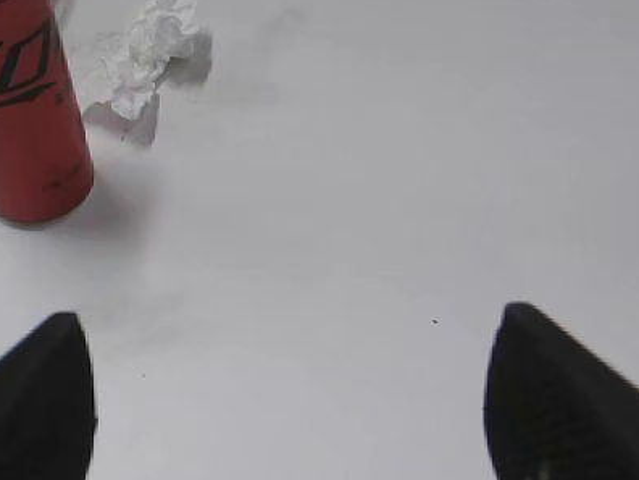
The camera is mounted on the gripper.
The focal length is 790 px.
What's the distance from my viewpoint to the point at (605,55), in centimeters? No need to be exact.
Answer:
48 cm
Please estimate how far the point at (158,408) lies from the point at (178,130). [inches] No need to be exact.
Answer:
6 in
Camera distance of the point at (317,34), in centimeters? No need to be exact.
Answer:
48 cm
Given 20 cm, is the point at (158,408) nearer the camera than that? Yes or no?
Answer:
No
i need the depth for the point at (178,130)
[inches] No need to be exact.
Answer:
17 in
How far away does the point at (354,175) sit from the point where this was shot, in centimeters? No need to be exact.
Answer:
41 cm
